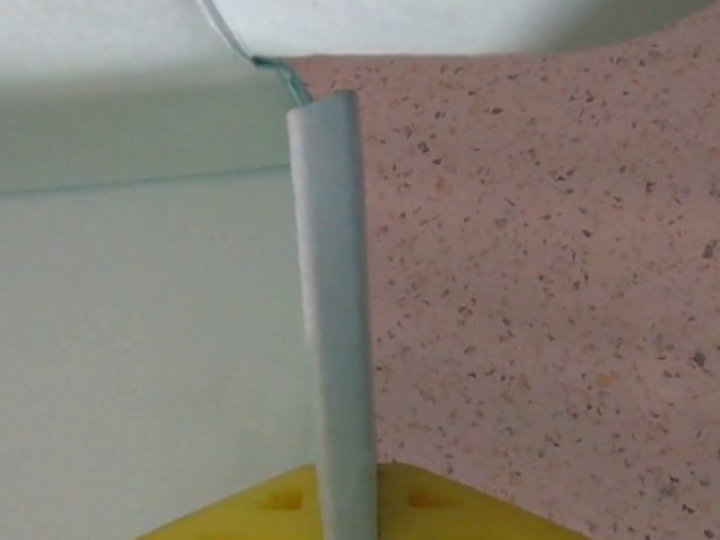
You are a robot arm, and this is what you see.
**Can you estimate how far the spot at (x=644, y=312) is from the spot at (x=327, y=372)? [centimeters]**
16.9

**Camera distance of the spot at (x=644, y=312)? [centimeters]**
21.1

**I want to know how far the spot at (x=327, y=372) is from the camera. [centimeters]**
6.7

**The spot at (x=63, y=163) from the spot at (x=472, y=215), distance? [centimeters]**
15.6

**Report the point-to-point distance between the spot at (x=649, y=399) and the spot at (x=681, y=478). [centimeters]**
2.3

